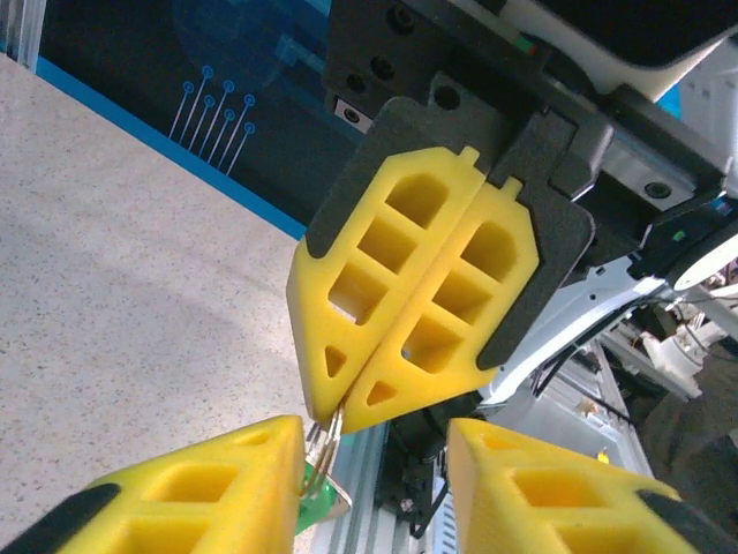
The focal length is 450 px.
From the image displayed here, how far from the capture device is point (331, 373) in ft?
0.310

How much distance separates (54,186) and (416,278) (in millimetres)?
597

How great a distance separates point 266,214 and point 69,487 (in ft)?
1.608

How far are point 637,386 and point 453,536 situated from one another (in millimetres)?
1043

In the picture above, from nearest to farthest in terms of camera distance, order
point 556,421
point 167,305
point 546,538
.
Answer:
point 546,538
point 167,305
point 556,421

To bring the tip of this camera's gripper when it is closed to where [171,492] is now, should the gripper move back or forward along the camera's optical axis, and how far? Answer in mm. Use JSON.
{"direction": "back", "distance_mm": 28}

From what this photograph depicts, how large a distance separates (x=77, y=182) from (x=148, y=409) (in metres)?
0.321

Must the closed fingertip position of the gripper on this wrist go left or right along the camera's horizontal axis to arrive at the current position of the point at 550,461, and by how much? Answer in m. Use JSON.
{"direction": "right", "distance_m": 0.027}

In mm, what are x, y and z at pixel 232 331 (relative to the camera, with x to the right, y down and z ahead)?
(-162, 66, 532)

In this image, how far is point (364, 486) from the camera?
1.587 feet

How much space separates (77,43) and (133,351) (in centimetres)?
54.5

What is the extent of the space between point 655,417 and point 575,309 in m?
1.181

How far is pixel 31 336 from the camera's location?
0.402 meters

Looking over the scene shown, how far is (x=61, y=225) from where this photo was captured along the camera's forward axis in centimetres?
50.0

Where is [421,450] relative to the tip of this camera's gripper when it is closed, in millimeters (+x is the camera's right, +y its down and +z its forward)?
(60, 168, 427)

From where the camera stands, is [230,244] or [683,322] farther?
[683,322]

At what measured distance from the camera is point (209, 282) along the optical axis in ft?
1.852

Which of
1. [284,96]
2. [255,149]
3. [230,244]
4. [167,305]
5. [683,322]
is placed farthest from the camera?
[683,322]

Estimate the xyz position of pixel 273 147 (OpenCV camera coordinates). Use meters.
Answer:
(-0.153, -0.208, 0.723)

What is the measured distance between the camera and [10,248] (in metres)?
0.448

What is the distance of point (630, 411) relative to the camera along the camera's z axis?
1.330m

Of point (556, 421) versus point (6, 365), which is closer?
point (6, 365)

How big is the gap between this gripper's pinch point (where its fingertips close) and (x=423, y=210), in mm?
50

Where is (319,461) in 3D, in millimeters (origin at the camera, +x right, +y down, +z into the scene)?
(-10, 37, 90)

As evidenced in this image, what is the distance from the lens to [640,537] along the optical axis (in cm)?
5.3

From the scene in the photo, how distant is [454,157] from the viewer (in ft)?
0.305
